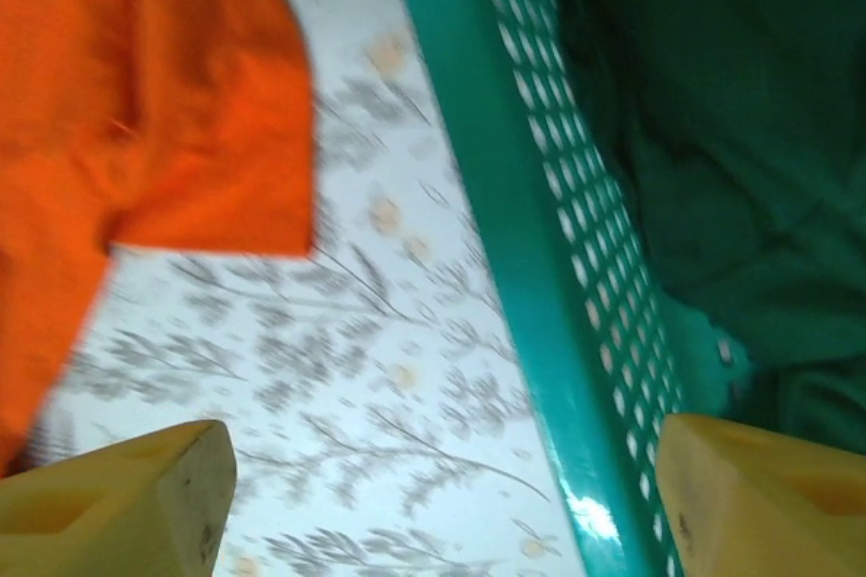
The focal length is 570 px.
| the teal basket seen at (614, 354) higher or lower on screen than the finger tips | higher |
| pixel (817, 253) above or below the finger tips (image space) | above |
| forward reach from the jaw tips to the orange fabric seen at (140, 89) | 15 centimetres |
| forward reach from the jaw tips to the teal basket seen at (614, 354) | 4 centimetres |
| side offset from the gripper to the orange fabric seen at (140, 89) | left 11 centimetres |
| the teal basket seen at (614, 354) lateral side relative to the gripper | right |
